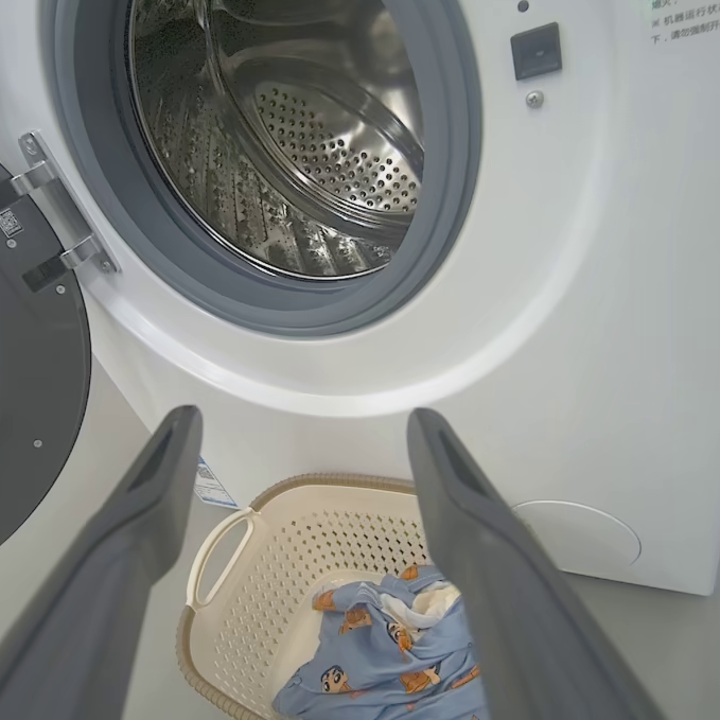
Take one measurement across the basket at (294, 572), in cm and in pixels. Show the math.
True size ≈ 25.0 cm
Edge pixels: (187, 682), (386, 479)
Apparent size = √((386 − 187)² + (682 − 479)²) = 284 px
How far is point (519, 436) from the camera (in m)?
0.41
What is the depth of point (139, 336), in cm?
55.7
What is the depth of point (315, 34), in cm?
63.8
